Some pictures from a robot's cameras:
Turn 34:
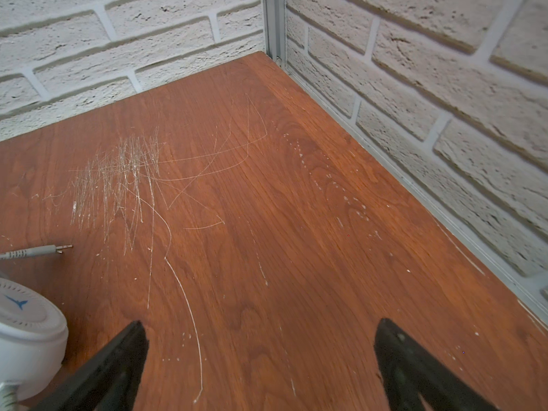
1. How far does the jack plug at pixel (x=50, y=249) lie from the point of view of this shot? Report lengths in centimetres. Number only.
21.9
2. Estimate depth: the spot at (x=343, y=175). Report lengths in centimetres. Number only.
27.1
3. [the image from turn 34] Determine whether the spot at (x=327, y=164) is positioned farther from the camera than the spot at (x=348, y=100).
no
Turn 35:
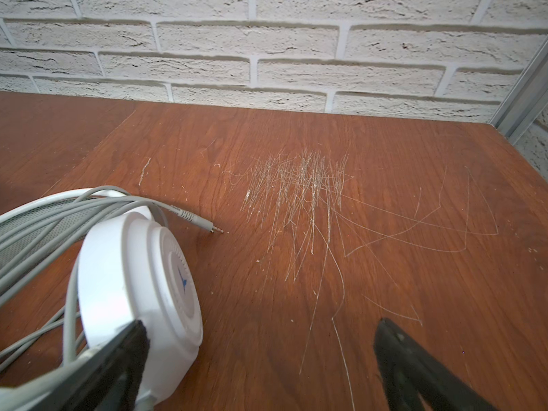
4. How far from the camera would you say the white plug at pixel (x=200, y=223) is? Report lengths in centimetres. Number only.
21.8
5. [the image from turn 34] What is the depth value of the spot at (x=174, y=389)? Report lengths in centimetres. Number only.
17.1
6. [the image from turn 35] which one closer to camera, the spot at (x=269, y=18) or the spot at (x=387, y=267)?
spot at (x=387, y=267)
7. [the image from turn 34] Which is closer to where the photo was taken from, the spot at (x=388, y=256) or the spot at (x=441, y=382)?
spot at (x=441, y=382)
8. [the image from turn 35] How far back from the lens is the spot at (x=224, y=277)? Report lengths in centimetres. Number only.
20.2
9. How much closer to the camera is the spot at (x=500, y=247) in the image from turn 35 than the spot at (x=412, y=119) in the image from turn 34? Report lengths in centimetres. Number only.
4.4
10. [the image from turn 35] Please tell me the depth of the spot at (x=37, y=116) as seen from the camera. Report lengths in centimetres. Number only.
38.0
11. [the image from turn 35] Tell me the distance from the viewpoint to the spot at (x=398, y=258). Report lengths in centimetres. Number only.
22.2
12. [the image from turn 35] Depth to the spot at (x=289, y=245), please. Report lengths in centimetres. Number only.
22.6
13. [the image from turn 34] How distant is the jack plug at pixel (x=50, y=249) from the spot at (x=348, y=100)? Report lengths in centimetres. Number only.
41.9
